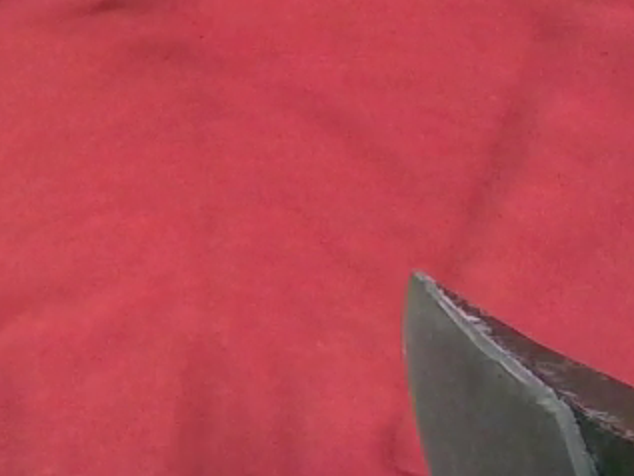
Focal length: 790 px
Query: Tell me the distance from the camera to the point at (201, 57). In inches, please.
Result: about 10.7 inches
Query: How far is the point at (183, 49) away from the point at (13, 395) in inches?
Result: about 5.4 inches
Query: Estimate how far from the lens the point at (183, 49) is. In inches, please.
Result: about 10.7 inches
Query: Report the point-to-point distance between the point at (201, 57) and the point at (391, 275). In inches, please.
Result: about 4.0 inches
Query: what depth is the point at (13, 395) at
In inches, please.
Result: about 10.7 inches
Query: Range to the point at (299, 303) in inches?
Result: about 10.9 inches
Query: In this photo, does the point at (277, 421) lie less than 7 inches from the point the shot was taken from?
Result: no
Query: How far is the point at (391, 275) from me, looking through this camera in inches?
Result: about 11.0 inches
